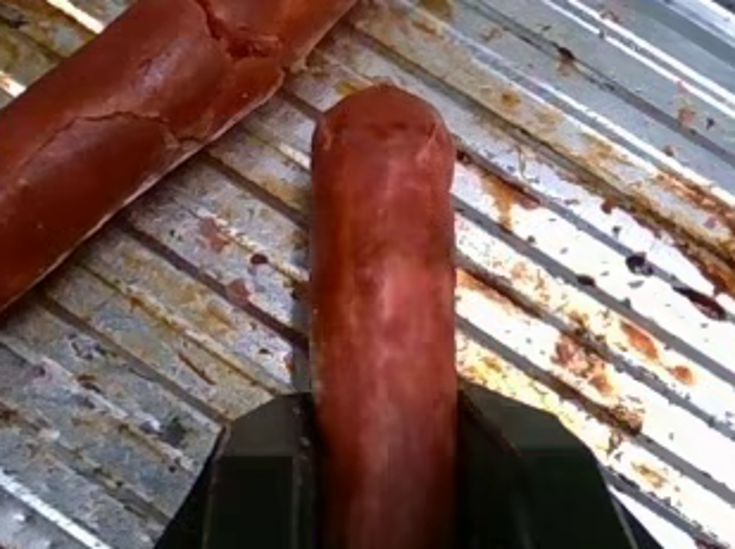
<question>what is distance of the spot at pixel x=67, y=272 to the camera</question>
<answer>113 mm.</answer>
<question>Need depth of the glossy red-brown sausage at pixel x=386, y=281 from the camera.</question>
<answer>91 mm.</answer>
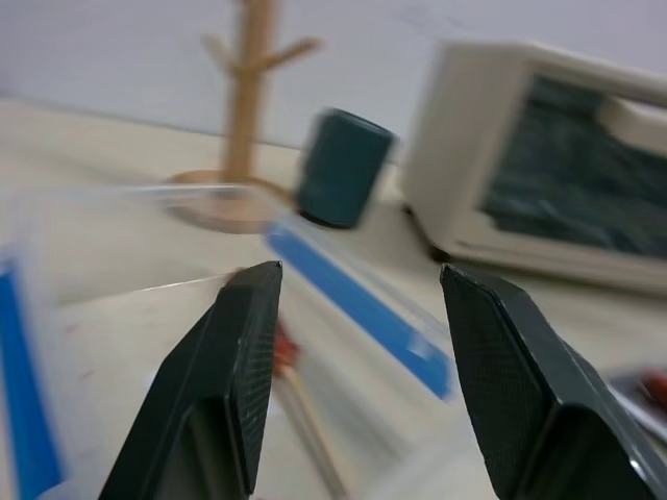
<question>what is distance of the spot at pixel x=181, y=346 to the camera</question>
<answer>69 mm.</answer>
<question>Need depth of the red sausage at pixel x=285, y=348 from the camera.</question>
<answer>229 mm.</answer>
